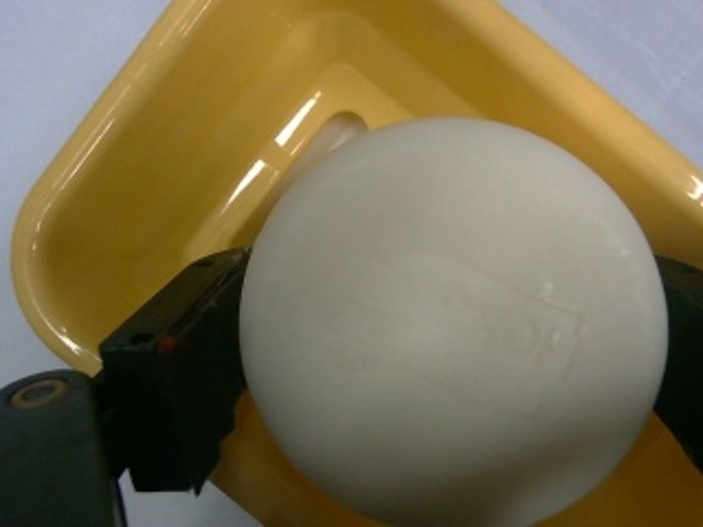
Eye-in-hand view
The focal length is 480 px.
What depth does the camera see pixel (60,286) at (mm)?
Somewhere near 89 mm.
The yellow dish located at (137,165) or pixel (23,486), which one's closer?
It looks like pixel (23,486) is nearer.
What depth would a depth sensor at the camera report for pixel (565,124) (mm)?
That's 83 mm.
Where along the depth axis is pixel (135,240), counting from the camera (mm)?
Estimated at 106 mm.
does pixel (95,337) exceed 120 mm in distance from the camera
no
